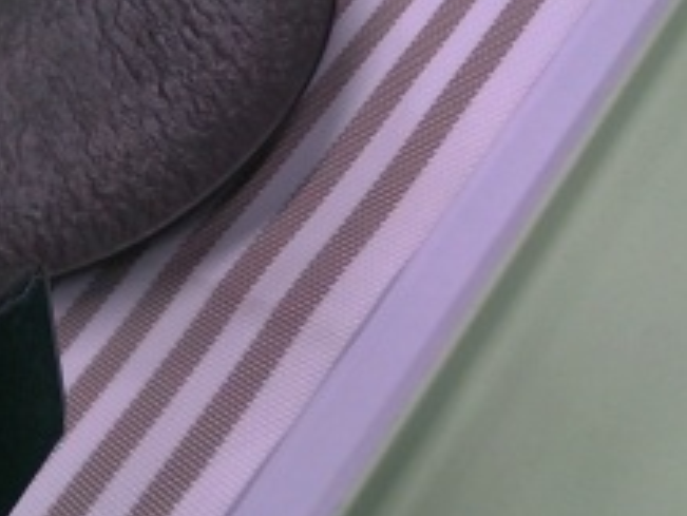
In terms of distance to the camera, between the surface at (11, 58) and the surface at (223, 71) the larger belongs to the surface at (11, 58).
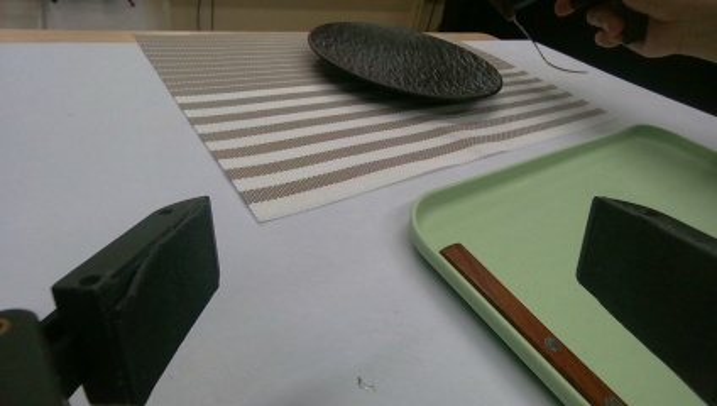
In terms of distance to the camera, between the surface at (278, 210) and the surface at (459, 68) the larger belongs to the surface at (459, 68).
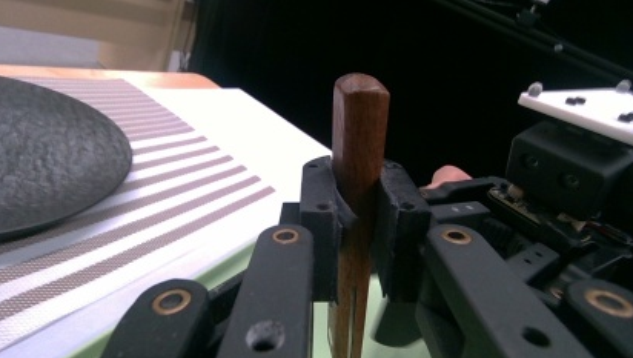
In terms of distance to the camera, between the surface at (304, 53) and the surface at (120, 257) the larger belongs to the surface at (304, 53).
